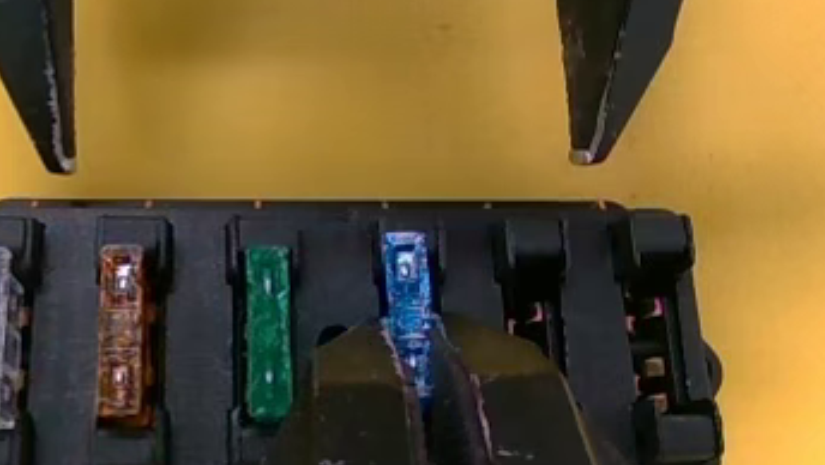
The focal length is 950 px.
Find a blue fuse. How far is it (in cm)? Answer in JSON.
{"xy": [406, 255], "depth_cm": 10.8}
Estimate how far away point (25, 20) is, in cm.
11.6
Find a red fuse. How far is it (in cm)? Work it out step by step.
Location: (123, 274)
Opposite edges: (125, 245), (125, 425)
Apparent span = 425 - 245 = 180 px
True span ~ 2.2 cm
Distance from the camera = focal length * true span / apparent span = 950 * 2.2 / 180 = 11.6 cm
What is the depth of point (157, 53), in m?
0.15
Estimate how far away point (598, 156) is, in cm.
13.7
